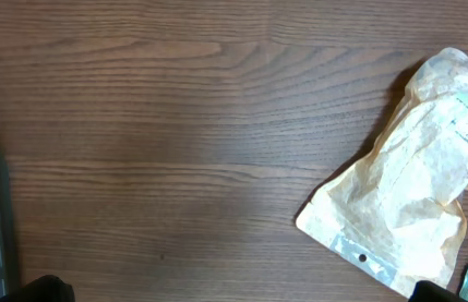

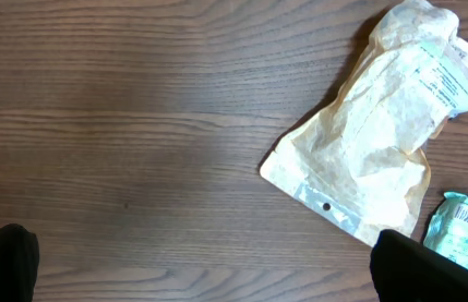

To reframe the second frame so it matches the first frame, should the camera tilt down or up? up
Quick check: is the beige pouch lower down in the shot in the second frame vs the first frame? no
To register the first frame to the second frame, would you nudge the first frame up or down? up
